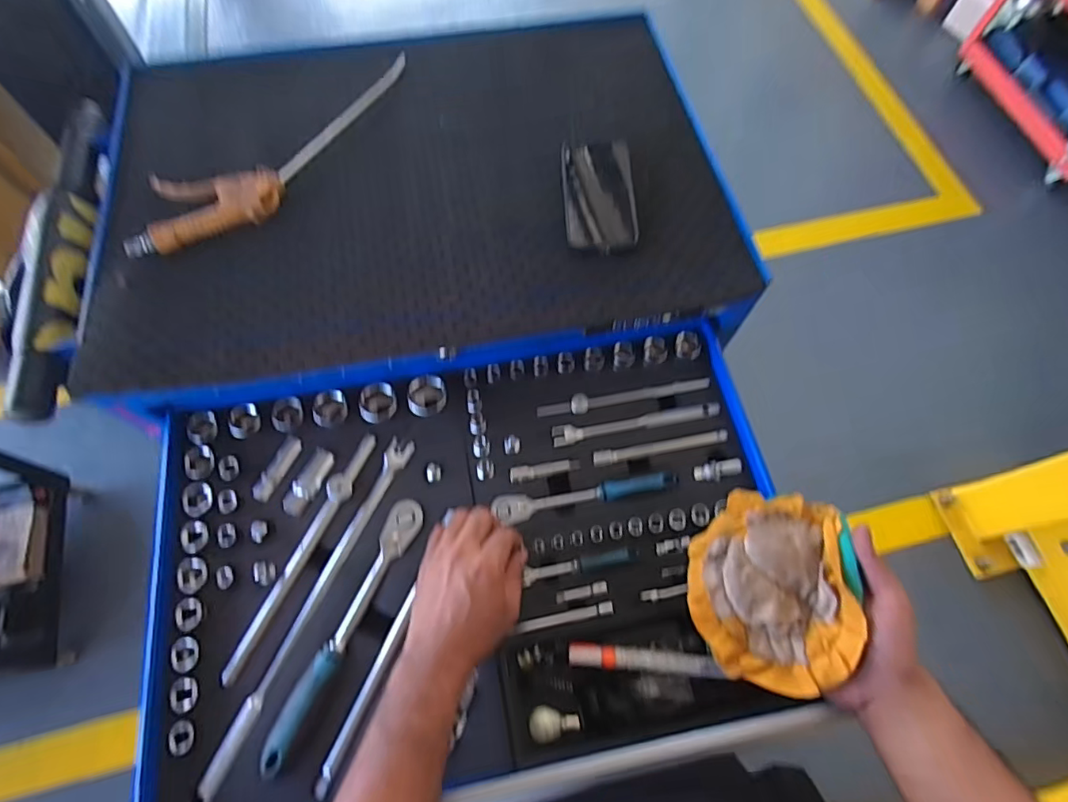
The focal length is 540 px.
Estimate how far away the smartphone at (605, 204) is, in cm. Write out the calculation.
Edge pixels: (596, 142), (605, 253)
Physical span parallel to the image plane ≈ 12.1 cm
Span in the image = √((605 - 596)² + (253 - 142)²) = 111 px
Depth = focal length · physical span / span in the image = 540 · 12.1 / 111 = 58.9 cm
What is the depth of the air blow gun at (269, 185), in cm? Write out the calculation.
Edge pixels: (126, 254), (405, 53)
Physical span parallel to the image plane ≈ 39.2 cm
Span in the image = √((405 - 126)² + (254 - 53)²) = 344 px
Depth = focal length · physical span / span in the image = 540 · 39.2 / 344 = 61.5 cm
